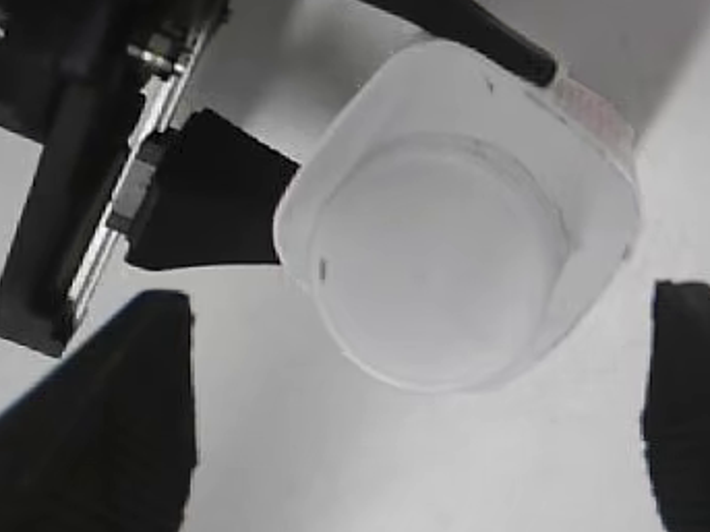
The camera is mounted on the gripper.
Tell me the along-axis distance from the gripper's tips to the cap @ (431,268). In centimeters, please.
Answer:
approximately 3.2 cm
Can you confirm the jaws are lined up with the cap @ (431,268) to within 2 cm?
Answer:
yes
